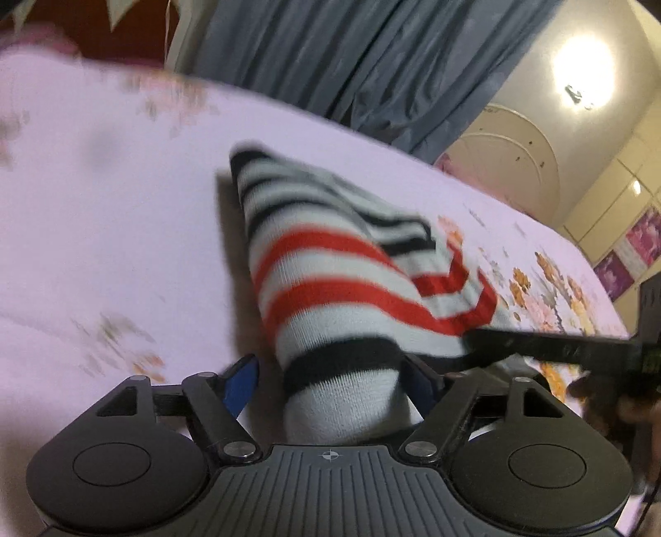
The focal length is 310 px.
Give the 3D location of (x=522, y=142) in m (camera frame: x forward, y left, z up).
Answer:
(1.662, -1.323, 0.985)

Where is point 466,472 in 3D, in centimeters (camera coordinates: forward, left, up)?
(5.0, -2.8, -3.8)

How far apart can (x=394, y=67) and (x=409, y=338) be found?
1.54 metres

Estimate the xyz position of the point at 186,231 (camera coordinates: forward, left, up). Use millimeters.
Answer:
(196, 100, 37)

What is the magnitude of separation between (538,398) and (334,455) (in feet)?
0.21

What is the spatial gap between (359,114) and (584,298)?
1.27 m

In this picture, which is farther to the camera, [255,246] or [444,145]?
[444,145]

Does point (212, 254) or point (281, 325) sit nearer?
point (281, 325)

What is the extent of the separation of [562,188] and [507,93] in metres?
1.22

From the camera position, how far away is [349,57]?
3.794 feet

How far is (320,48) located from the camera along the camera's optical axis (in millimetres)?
1104

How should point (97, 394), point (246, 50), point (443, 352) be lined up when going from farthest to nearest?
point (246, 50), point (443, 352), point (97, 394)

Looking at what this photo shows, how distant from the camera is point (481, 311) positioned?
0.23 meters

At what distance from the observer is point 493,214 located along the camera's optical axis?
593mm

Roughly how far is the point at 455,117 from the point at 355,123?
54.5cm

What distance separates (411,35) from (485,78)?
471 millimetres

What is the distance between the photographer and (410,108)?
1.28m

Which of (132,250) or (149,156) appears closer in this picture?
(132,250)

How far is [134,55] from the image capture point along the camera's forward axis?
0.89 meters

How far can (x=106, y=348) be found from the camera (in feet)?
0.41

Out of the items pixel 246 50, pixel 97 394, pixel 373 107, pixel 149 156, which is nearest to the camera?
pixel 97 394

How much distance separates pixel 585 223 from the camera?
7.281 feet

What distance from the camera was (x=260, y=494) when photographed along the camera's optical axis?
0.05m
